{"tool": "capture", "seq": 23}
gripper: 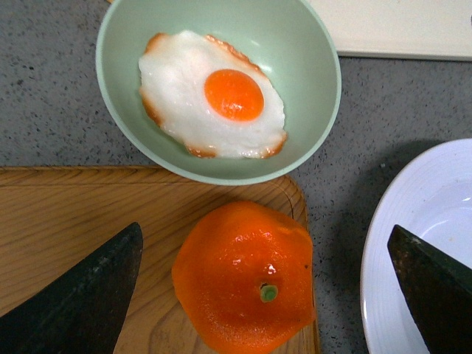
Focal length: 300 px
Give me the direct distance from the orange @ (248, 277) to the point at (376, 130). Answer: Roughly 7.1 inches
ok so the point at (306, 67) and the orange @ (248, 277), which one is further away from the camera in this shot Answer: The point at (306, 67)
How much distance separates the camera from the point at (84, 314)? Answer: Roughly 2.7 inches
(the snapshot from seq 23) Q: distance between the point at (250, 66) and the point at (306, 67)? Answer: Roughly 1.5 inches
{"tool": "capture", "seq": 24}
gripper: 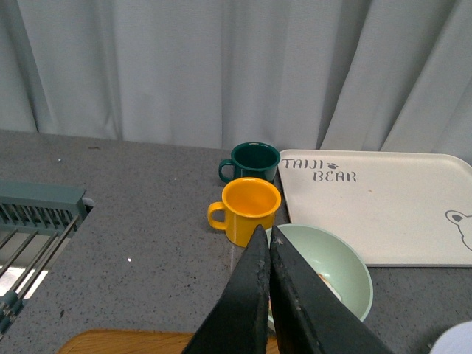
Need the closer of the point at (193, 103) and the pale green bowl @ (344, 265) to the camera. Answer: The pale green bowl @ (344, 265)
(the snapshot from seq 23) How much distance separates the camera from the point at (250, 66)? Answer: Roughly 8.0 inches
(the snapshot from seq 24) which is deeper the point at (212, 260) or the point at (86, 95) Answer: The point at (86, 95)
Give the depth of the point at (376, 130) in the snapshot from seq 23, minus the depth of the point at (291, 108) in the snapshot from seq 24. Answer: -11.5 inches
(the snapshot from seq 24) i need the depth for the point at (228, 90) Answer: Roughly 21.1 inches
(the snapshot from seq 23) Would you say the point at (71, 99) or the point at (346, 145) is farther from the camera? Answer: The point at (346, 145)
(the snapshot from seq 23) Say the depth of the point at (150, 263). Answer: Roughly 6.7 inches
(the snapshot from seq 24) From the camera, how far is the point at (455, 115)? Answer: Roughly 21.1 inches
